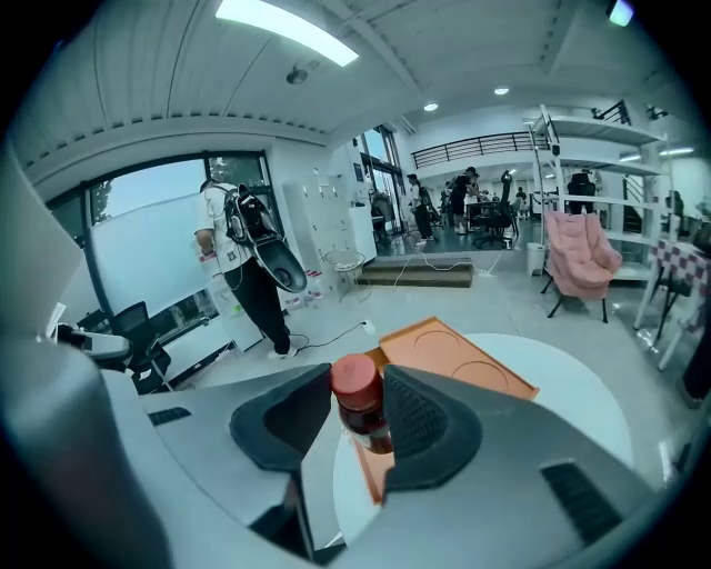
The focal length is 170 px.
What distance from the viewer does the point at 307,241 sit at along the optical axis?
7.783ft

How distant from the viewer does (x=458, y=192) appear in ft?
11.732

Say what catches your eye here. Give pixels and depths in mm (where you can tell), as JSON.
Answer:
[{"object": "round white table", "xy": [567, 406]}, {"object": "small dark bottle", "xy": [363, 420]}, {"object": "backpack", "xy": [253, 220], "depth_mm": 1050}, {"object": "pink armchair", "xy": [579, 260]}, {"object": "open orange box", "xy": [444, 356], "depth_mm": 253}]

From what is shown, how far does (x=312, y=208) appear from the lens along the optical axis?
2.235 metres

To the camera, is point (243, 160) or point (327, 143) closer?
point (243, 160)

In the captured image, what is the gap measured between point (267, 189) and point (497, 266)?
379.7 centimetres

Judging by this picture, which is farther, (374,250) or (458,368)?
(374,250)

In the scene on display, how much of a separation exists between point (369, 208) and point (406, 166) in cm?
494.1

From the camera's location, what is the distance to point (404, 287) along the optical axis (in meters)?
2.391

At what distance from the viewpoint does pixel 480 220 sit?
7.455 ft

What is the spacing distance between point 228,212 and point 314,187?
1.653 m

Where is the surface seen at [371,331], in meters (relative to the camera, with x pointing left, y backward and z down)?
(-0.137, -1.579, 0.468)

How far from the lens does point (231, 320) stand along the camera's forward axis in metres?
1.576

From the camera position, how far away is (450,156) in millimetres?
5388

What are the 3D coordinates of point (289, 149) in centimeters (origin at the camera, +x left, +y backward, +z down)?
(116.7, -232.1, -230.0)

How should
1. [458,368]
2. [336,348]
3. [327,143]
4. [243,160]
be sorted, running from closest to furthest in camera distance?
[458,368], [336,348], [243,160], [327,143]

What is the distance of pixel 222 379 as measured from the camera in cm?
126.9

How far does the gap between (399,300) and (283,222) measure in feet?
7.178
